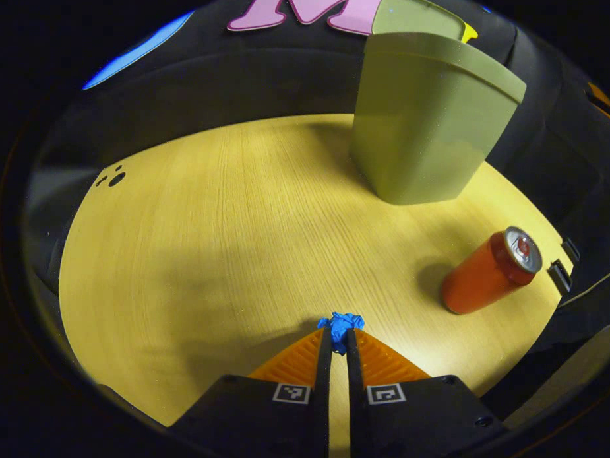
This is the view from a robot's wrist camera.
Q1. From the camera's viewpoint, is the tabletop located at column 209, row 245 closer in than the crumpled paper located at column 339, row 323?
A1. No

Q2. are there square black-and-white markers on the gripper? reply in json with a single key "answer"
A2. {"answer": "yes"}

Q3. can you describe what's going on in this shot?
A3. a gripper with orange and black fingers is holding a small crumpled blue thing over a light wood-look table. a green bin stands toward the back and a red can sits off to the right. behind the table there's dark material with part of a pink letter showing.

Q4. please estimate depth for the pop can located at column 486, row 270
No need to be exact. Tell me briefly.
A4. 12 centimeters or so.

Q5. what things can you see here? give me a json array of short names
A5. ["table", "green bin", "red can", "crumpled blue object", "gripper fingers", "pink letter"]

